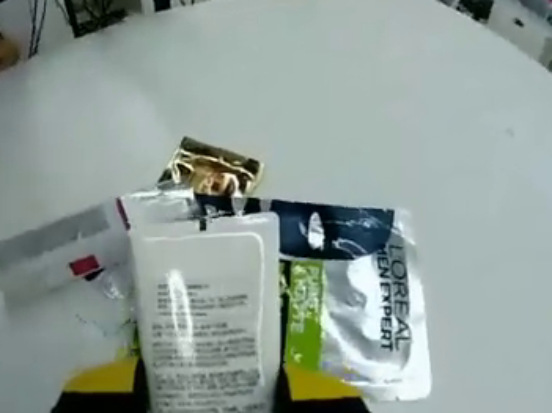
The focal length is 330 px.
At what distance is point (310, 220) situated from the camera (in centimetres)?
20.2

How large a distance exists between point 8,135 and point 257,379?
1.048ft

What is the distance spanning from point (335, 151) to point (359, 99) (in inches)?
3.50

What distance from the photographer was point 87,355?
0.14 meters

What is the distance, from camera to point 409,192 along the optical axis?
0.766 feet

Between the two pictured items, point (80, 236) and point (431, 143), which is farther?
point (431, 143)

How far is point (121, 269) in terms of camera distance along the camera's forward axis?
0.17 meters

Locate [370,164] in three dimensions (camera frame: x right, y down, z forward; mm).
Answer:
(73, -33, 248)

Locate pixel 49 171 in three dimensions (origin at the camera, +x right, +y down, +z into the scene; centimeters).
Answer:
(-17.6, -3.0, 21.6)

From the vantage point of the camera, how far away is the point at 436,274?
0.631ft

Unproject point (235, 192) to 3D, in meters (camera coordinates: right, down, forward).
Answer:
(-0.026, -0.009, 0.213)

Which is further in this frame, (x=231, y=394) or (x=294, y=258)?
(x=294, y=258)

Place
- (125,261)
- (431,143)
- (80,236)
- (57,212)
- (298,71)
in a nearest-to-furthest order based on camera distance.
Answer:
(80,236)
(125,261)
(57,212)
(431,143)
(298,71)

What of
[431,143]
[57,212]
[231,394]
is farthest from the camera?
[431,143]

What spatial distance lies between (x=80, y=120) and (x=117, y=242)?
17.3cm

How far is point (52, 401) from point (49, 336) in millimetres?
38

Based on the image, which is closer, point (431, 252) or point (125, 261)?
point (125, 261)

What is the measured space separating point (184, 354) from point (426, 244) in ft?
0.56

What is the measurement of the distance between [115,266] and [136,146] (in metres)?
0.11

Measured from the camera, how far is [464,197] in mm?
238

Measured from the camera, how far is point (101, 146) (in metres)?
0.24

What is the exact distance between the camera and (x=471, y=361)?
0.16 meters

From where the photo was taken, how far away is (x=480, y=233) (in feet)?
0.71
